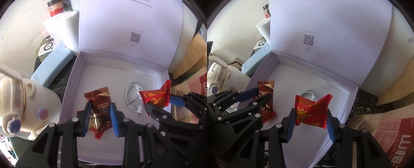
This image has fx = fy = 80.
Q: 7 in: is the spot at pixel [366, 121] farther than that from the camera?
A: No
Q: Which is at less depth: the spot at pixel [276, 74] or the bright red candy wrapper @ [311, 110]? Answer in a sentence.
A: Pretty sure it's the bright red candy wrapper @ [311, 110].
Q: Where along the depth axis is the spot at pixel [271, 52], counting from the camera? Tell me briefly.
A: About 6.8 in.
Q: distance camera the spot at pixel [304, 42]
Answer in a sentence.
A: The spot at pixel [304, 42] sits about 4.6 in away.
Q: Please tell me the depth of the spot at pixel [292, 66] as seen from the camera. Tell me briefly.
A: 7.9 in or so.
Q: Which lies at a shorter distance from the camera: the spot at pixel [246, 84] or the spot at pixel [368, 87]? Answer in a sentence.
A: The spot at pixel [368, 87] is nearer the lens.
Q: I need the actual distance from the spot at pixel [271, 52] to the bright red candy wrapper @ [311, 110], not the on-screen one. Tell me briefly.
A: 6.9 in
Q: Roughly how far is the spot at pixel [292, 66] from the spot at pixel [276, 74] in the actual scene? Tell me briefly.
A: Best guess: 2.0 in.
